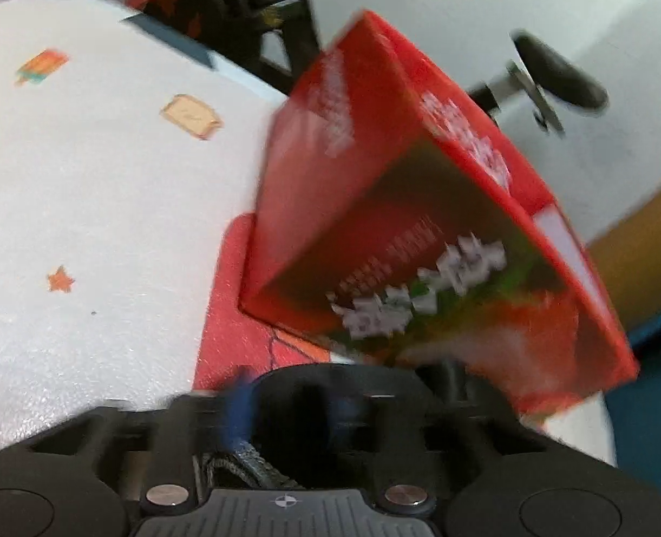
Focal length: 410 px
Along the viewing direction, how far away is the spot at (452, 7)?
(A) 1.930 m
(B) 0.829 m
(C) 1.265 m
(B) 0.829 m

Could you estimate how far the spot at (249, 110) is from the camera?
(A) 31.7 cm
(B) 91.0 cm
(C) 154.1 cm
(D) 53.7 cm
(A) 31.7 cm

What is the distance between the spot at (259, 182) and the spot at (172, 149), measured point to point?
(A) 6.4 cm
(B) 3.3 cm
(A) 6.4 cm

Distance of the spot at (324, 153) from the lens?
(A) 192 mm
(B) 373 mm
(A) 192 mm

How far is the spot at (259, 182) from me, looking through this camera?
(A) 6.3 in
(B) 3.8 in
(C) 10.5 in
(C) 10.5 in

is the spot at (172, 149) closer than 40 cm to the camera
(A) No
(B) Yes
(B) Yes

